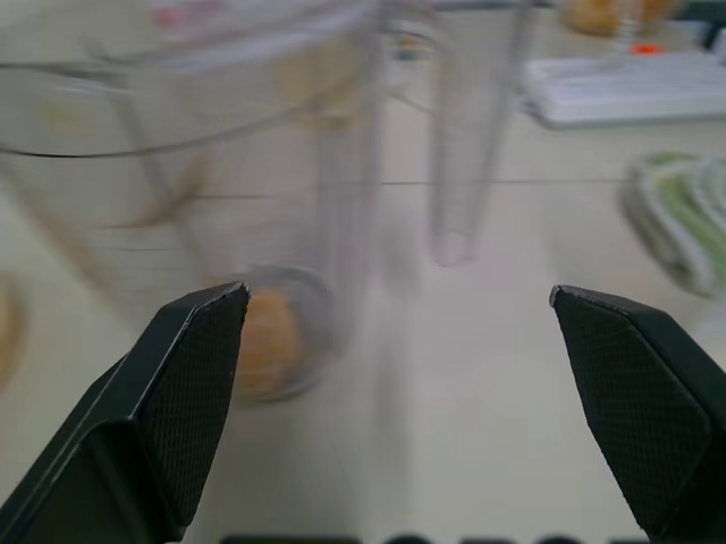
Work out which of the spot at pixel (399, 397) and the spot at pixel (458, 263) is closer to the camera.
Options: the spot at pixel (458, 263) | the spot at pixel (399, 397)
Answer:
the spot at pixel (399, 397)
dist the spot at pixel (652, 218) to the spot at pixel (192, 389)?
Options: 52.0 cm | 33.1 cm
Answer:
33.1 cm
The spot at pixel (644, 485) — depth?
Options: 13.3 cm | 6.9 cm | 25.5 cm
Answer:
6.9 cm
